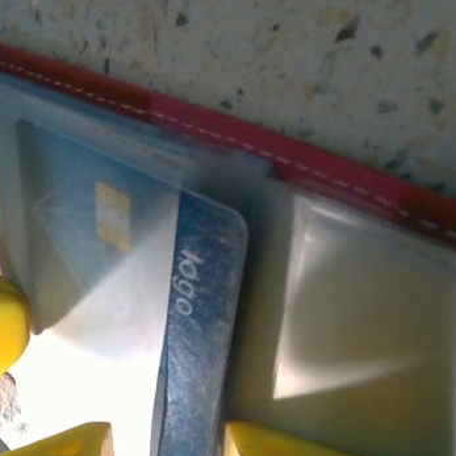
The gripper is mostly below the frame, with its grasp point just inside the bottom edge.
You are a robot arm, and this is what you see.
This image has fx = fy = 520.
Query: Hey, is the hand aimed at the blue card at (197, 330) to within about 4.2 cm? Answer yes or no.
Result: Yes.
